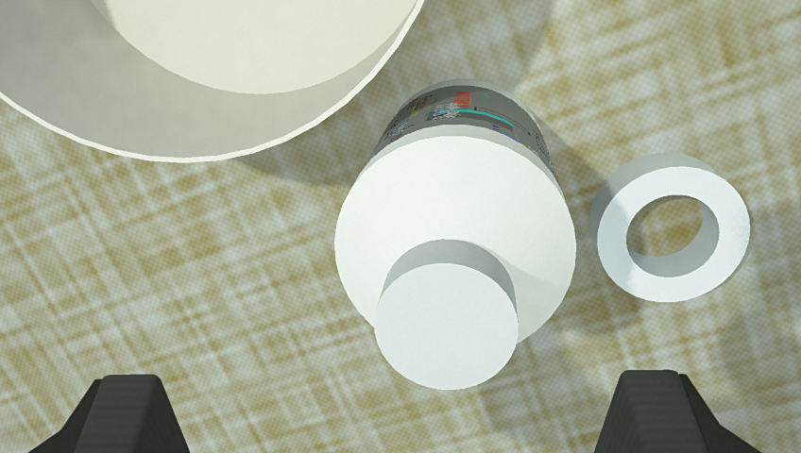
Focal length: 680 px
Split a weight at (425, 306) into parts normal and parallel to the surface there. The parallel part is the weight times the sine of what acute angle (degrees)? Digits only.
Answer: 0
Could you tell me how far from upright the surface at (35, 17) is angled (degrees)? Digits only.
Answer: 4
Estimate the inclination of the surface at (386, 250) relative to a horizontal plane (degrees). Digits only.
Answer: 54
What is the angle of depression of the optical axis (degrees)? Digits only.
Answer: 68
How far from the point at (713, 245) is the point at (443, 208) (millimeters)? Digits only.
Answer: 137
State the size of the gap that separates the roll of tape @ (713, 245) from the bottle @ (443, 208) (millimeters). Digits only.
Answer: 21
